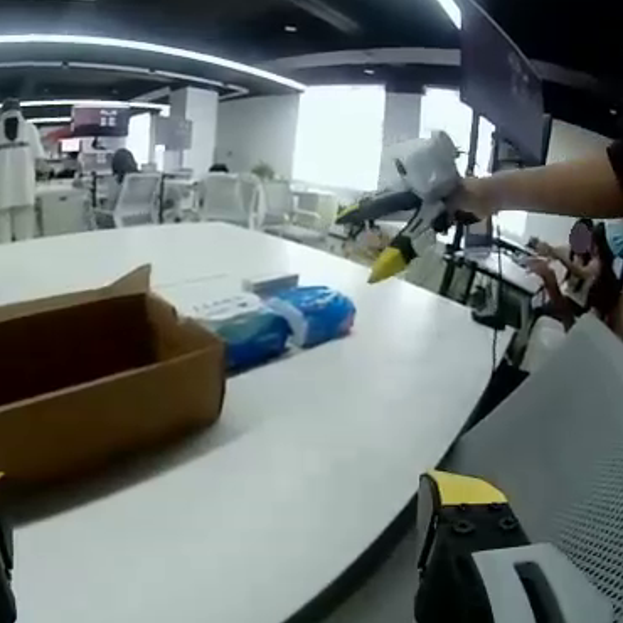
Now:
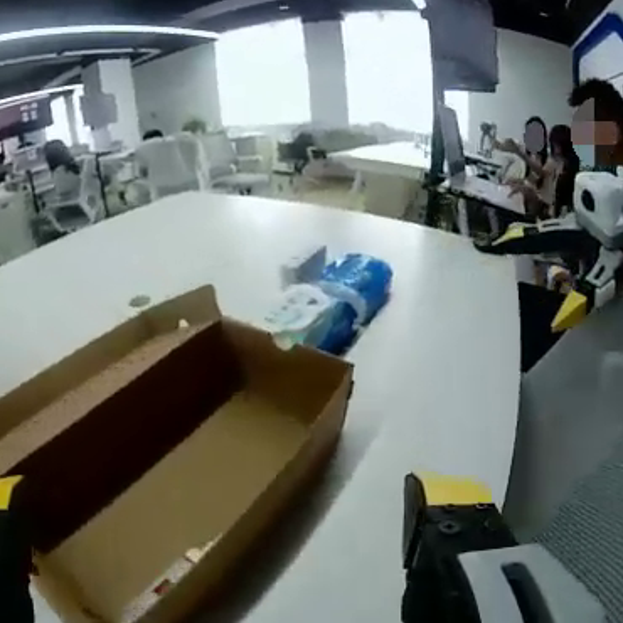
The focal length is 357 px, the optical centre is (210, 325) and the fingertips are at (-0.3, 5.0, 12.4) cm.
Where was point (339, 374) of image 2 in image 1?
[205, 345]
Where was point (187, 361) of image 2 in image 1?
[107, 315]
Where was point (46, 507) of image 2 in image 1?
out of view
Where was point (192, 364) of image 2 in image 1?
[111, 320]
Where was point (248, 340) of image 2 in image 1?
[161, 313]
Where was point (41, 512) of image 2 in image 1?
out of view
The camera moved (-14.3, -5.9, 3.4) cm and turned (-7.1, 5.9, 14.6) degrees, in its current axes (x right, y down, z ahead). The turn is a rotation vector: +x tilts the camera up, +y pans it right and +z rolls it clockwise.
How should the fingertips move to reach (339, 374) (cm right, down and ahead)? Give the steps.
In image 1: (205, 345)
Lens distortion: small
Corrected for the turn = (205, 345) rotated by (7.1, -5.9, -14.6) degrees = (168, 306)
Disparity in x = 168 - 339 = -171 px
Pixels from centre = 168 - 210 = -42 px
Depth = (focal length · move right - pixels from centre · move ahead) / disparity = (357 · (-14.3) - (-42) · 3.4) / (-171) = (-5105.1 - (-142.8)) / (-171) = -4962.3 / (-171) = 29.0 cm
Right of the camera ≈ 11.1 cm
Down from the camera ≈ 4.2 cm
Offset = (right, down, depth) - fingertips = (11.1, 4.2, 29.0) - (-0.3, 5.0, 12.4) = (11.4, -0.8, 16.6) cm
Between the fingers? no
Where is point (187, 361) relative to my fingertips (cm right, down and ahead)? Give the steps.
In image 1: (107, 315)
Lens distortion: small
Corrected for the turn = (107, 315) rotated by (7.1, -5.9, -14.6) degrees = (60, 302)
Disparity in x = 60 - 187 = -127 px
Pixels from centre = 60 - 210 = -150 px
Depth = (focal length · move right - pixels from centre · move ahead) / disparity = (357 · (-14.3) - (-150) · 3.4) / (-127) = (-5105.1 - (-510)) / (-127) = -4595.1 / (-127) = 36.2 cm
Right of the camera = (x - centre x) · depth / focal length = (187 - 210) · 36.2 / 357 = -2.3 cm
Down from the camera = (y - centre y) · depth / focal length = (361 - 325) · 36.2 / 357 = 3.7 cm
Offset = (right, down, depth) - fingertips = (-2.3, 3.7, 36.2) - (-0.3, 5.0, 12.4) = (-2.0, -1.3, 23.8) cm
Between the fingers? no
